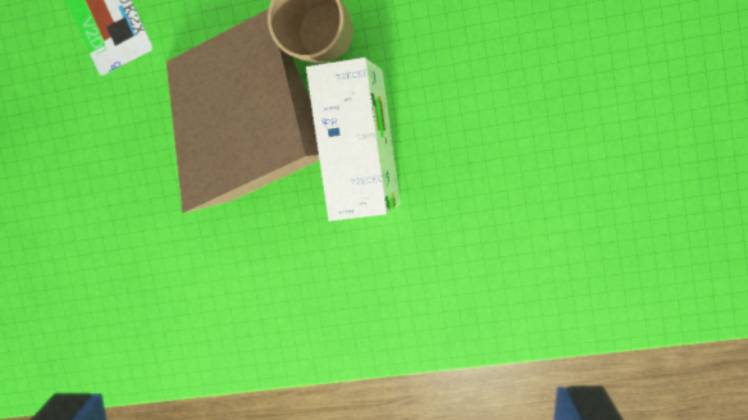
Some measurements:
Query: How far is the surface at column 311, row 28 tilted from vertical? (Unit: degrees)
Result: 90
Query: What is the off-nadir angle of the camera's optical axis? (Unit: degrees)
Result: 13
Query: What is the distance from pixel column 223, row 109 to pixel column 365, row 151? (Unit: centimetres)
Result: 12
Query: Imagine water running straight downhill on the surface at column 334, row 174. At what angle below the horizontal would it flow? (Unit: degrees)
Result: 0
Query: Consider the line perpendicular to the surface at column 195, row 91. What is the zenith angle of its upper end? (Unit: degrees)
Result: 31
